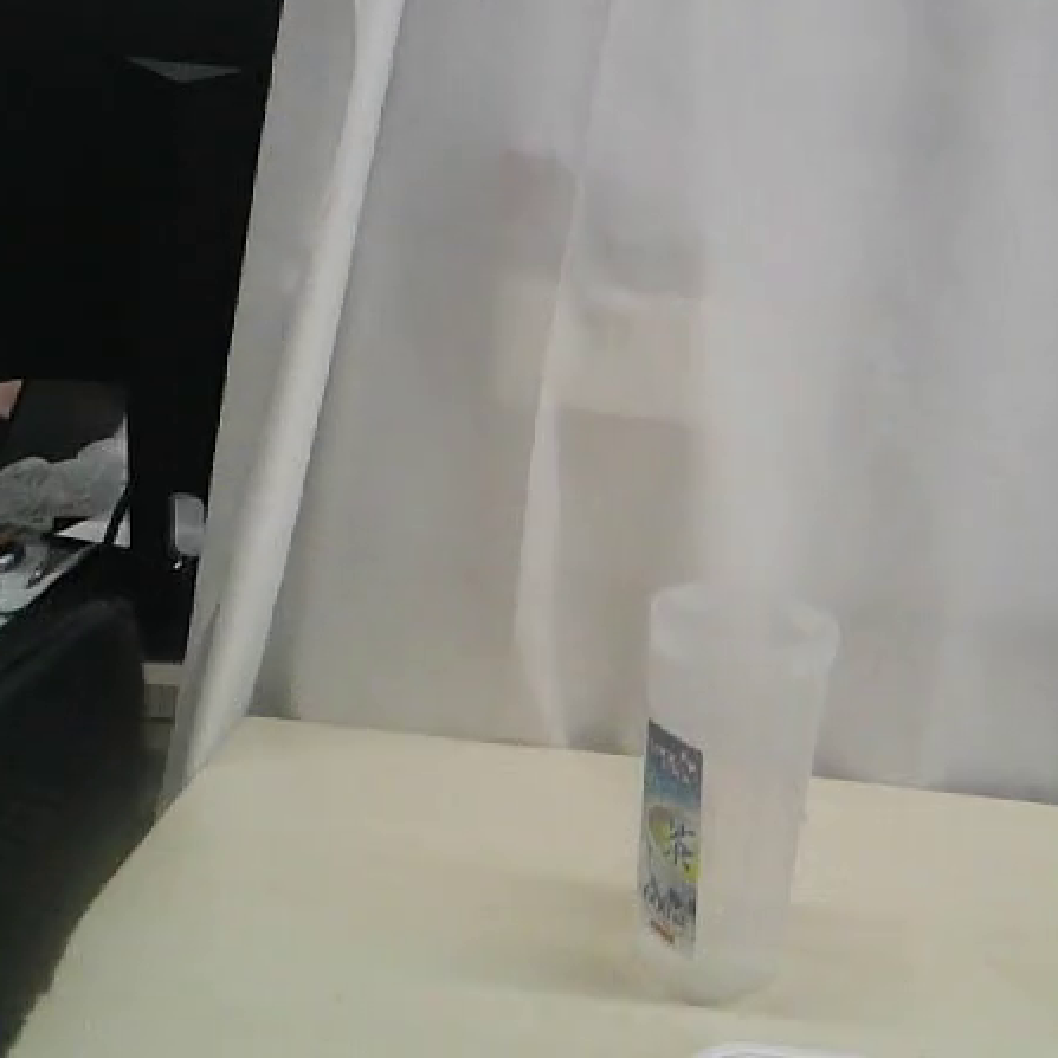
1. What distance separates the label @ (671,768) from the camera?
0.502 m
